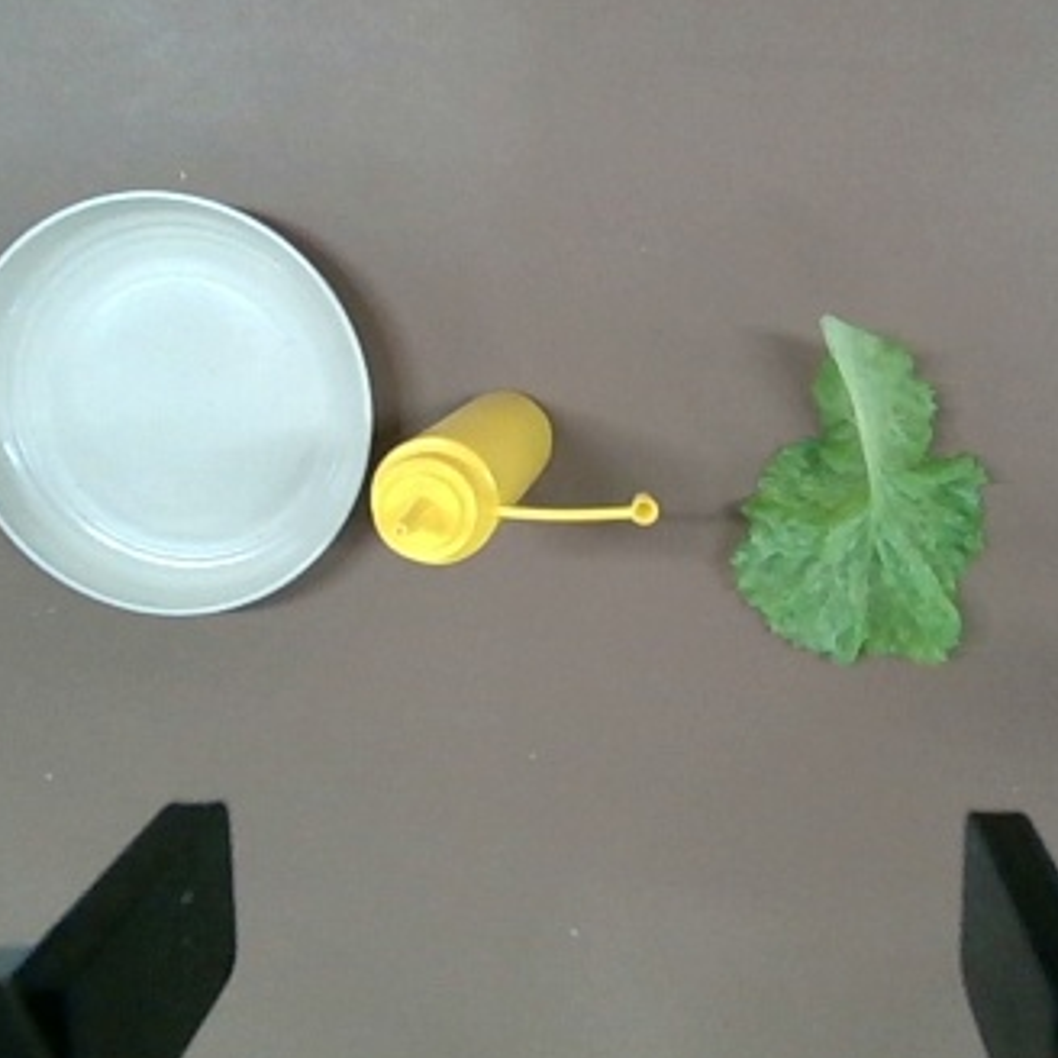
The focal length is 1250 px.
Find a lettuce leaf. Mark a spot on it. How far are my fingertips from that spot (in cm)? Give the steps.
Where the fingertips would meet: at (610, 840), depth ≈ 16.4 cm
Lettuce leaf: at (866, 524), depth ≈ 57.4 cm
Ahead = object depth - fingertip depth = 57.4 - 16.4 = 41.0 cm
Right of the fingertips ≈ 9.1 cm
Down from the fingertips ≈ 0.3 cm
Straight-line distance = sqrt(ahead^2 + right^2 + down^2) = sqrt(41.0^2 + 9.1^2 + 0.3^2) = 42.0 cm
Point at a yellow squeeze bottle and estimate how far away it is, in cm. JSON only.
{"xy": [443, 491], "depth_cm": 44.5}
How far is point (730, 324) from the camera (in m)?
0.584
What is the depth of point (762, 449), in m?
0.592
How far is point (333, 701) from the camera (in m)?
0.617
